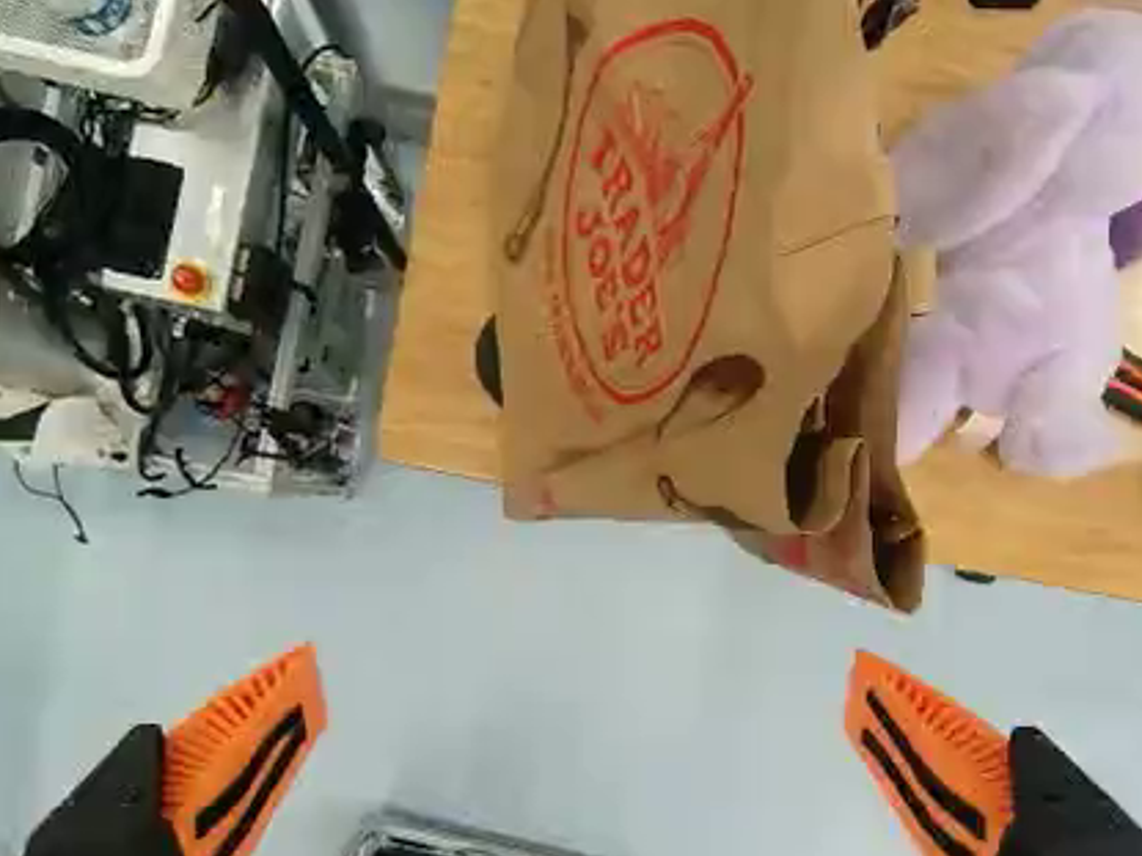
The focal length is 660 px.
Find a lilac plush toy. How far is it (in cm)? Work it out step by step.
Pixel: (1011, 337)
Opposite edges: (1062, 20), (1062, 474)
Apparent size = 474 - 20 = 454 px
True size ≈ 29.5 cm
Depth = focal length · true size / apparent size = 660 · 29.5 / 454 = 42.9 cm
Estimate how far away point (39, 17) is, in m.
0.606
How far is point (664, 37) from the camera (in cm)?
31.8
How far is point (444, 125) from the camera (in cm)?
51.6
